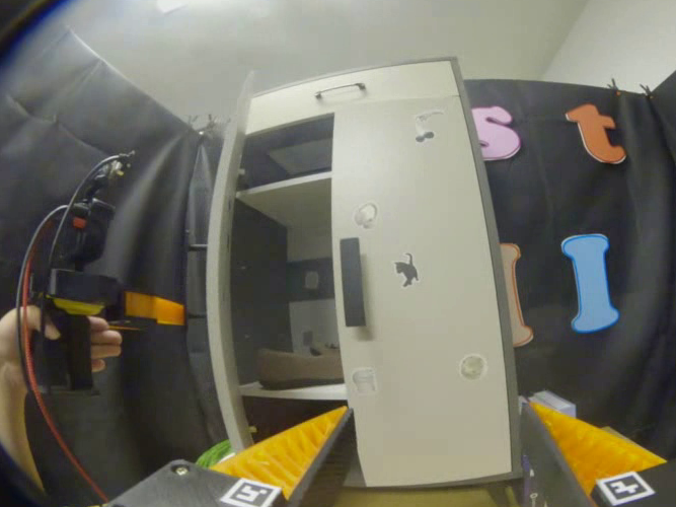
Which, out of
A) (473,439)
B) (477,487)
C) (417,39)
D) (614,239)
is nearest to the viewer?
(473,439)

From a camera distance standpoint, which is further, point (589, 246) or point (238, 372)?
point (589, 246)

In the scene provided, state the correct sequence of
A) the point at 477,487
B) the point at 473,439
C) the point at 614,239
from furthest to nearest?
the point at 614,239
the point at 477,487
the point at 473,439

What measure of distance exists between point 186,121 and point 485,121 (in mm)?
1105

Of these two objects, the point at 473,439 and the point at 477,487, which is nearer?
the point at 473,439

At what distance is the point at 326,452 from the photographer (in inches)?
4.02

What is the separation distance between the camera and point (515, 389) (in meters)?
0.41

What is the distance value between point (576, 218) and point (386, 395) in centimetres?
77.5

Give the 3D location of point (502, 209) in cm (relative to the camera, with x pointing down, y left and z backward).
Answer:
(-15.0, -45.4, -82.2)

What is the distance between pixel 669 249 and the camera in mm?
600

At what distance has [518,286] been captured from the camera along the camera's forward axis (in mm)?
768

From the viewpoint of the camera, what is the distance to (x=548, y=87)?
86.0 cm

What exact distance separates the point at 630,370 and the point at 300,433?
103.3 cm

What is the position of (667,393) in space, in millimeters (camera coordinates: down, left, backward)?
(514, -1008, -530)

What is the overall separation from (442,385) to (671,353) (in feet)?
2.85

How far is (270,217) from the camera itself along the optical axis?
2.671 feet

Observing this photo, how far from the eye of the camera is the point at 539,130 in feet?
2.73

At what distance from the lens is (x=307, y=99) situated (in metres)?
0.68

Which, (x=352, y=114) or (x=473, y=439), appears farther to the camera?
(x=352, y=114)

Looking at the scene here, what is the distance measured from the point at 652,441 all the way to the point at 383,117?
4.527 ft

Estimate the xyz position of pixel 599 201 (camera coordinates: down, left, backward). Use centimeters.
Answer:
(-20.2, -76.5, -73.2)

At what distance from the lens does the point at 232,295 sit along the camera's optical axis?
2.046 ft

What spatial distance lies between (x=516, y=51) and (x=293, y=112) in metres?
2.07
